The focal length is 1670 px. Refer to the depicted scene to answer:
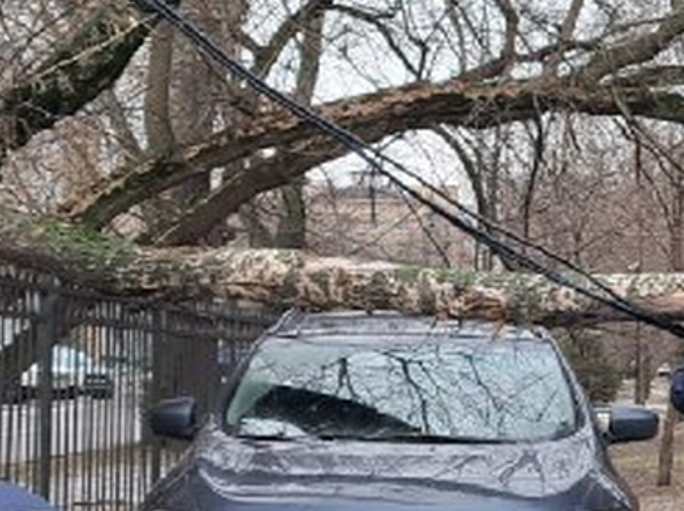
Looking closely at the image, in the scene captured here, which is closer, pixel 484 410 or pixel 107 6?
pixel 484 410

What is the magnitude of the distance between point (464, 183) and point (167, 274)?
9.94 m

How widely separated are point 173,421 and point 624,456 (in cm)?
1624

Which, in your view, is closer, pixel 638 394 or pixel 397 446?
pixel 397 446

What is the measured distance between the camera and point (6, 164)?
11799 millimetres

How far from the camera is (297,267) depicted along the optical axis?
25.2 feet

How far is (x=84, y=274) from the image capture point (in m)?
8.26

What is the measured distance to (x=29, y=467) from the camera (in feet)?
33.3

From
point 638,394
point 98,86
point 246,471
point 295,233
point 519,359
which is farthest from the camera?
point 638,394

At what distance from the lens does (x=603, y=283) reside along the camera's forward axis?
24.2 feet

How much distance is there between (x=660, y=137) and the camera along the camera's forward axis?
13172 mm

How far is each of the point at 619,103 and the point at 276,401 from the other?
565 centimetres

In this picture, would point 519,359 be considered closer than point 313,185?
Yes

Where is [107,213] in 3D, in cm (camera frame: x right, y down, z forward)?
(-163, -29, 1180)

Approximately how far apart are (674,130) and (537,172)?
5.06 feet

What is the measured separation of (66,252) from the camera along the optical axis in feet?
27.0

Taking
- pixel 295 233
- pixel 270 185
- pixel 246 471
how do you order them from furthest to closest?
pixel 295 233 → pixel 270 185 → pixel 246 471

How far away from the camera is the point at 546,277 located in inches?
279

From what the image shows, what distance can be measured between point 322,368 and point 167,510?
1402 millimetres

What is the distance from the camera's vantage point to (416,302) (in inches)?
299

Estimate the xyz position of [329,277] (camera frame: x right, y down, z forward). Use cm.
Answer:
(-5, 10, 764)

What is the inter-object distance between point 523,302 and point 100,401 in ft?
14.8

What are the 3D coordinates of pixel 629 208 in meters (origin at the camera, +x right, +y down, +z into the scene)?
(3.33, -0.54, 19.13)
